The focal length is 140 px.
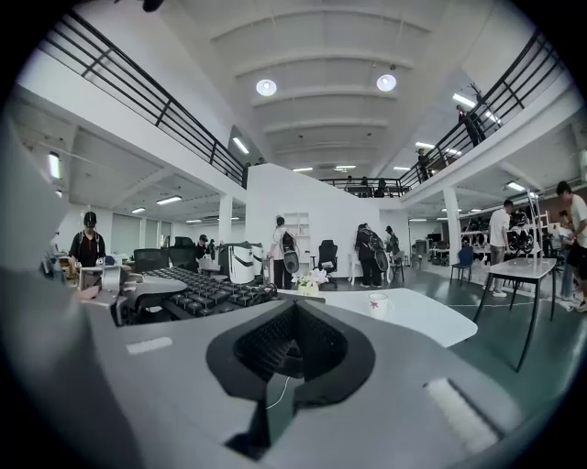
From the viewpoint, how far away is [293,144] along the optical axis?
19.042 ft

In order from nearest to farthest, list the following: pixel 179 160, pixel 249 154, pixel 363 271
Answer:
pixel 179 160
pixel 363 271
pixel 249 154

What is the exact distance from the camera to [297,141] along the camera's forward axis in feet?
18.515

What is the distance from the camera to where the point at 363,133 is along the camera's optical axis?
188.09 inches

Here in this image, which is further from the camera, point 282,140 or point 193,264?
point 282,140

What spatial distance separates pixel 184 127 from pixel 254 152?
3.726 metres

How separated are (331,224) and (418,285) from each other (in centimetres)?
261.1

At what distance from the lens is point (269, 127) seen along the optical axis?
491.4cm

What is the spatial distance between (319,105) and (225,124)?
3289 mm

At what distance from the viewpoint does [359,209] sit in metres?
3.497

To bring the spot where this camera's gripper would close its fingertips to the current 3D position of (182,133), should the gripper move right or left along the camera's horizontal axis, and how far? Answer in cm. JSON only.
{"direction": "left", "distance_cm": 217.5}

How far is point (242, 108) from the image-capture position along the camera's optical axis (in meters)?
3.382

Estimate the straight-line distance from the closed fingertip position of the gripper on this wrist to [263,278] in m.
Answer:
3.362

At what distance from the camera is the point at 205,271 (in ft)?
6.321

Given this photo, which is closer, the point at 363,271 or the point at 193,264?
the point at 193,264

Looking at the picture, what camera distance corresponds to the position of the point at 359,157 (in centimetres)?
622.9

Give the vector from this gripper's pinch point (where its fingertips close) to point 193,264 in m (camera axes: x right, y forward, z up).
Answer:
(-1.534, 1.693, -0.426)

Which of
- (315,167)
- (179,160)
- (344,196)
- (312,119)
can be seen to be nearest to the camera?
(179,160)

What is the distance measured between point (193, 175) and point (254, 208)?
1.945m

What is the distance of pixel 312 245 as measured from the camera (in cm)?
353.6

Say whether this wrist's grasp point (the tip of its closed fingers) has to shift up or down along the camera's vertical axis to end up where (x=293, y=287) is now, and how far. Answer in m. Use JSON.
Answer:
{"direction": "down", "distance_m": 1.190}

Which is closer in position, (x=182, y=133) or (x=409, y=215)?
(x=182, y=133)

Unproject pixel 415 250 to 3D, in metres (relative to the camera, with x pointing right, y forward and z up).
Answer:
(4.909, 4.639, -0.733)

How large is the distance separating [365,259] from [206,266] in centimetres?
316.2

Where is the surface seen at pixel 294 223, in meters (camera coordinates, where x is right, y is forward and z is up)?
(-0.019, 3.610, 0.256)

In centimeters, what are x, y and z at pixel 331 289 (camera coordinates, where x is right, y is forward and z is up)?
(77.1, 280.3, -121.1)

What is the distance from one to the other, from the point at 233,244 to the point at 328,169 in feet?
21.140
